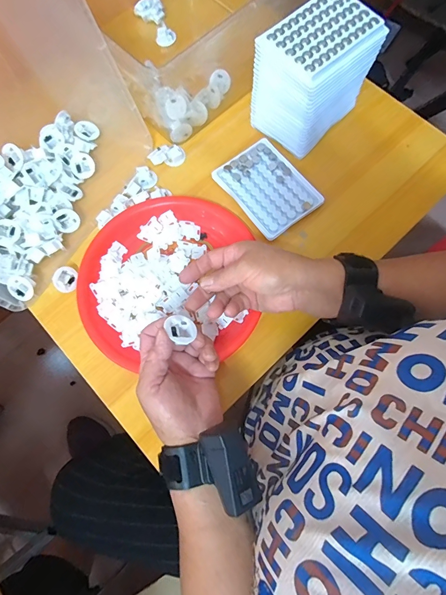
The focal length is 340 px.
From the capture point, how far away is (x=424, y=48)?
3.714ft

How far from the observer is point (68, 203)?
0.470 metres

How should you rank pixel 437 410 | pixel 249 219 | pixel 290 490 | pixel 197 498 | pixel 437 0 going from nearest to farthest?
pixel 437 410, pixel 290 490, pixel 197 498, pixel 249 219, pixel 437 0

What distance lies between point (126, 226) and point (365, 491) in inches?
15.68

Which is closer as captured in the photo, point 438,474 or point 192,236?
point 438,474

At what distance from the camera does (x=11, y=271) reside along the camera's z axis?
0.433 m

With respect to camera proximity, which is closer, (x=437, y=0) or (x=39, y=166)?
(x=39, y=166)

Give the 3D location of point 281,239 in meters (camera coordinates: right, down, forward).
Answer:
(0.078, -0.077, 0.461)

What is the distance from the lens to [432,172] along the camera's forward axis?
0.475 metres

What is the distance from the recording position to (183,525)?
0.307 meters

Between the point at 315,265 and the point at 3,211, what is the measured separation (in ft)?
1.362

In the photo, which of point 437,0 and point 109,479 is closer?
point 109,479

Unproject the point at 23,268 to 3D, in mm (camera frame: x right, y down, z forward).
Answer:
(-253, -37, 437)

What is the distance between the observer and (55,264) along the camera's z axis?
0.461 metres

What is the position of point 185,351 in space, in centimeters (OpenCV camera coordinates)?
(-3.9, 5.7, 36.6)

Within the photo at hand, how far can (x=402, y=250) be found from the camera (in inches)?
41.19

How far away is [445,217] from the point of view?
1.007 m

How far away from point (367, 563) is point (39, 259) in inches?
17.97

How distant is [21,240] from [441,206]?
3.527 feet

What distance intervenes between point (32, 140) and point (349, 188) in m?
0.463

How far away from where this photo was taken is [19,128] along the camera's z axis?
0.486 meters

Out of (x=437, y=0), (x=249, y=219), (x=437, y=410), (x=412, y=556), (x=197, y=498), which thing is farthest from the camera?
(x=437, y=0)

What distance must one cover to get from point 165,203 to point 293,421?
31.8 cm
